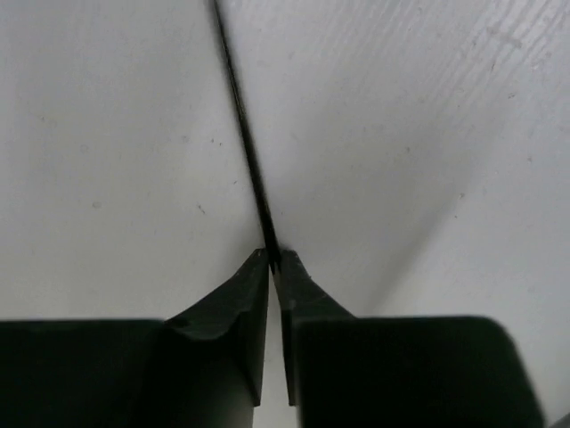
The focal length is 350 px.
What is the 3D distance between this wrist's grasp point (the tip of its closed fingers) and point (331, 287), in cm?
3.0

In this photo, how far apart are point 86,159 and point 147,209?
0.099ft

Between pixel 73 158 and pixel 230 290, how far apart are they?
9.2 cm

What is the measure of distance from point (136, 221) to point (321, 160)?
0.083 metres

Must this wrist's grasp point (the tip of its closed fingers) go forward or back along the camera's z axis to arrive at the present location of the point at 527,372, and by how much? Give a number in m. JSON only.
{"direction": "forward", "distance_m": 0.020}

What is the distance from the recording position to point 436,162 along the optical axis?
0.127 meters

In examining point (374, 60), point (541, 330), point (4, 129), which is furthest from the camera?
point (541, 330)

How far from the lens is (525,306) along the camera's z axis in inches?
6.01

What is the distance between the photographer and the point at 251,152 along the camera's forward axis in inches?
5.16

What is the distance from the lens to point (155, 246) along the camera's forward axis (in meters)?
0.154

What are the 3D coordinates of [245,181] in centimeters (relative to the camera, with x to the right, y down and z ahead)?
(-1.7, -1.5, 13.6)

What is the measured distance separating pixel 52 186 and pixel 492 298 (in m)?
0.194

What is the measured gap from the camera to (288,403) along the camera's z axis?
68mm

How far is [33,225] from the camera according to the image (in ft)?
0.504

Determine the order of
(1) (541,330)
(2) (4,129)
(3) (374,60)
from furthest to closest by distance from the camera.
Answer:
(1) (541,330) > (2) (4,129) > (3) (374,60)

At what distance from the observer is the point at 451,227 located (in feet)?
0.454

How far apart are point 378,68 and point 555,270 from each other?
0.112m

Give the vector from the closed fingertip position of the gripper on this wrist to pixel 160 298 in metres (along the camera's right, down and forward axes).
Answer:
(-0.055, 0.022, 0.017)

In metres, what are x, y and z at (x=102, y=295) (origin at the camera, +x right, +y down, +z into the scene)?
(-0.090, 0.037, 0.169)

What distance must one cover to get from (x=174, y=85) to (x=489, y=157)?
11.6 centimetres

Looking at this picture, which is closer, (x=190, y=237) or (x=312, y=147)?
(x=312, y=147)

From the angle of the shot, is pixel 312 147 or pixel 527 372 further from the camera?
pixel 527 372

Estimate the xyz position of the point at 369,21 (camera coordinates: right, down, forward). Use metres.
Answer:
(0.026, -0.062, 0.109)

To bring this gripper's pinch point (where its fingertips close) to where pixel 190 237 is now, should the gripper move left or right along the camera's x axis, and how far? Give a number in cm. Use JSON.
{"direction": "left", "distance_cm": 3.6}

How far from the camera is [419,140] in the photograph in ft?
0.408

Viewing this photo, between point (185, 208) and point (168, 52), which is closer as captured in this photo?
point (168, 52)

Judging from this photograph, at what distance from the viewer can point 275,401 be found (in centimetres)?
19.5
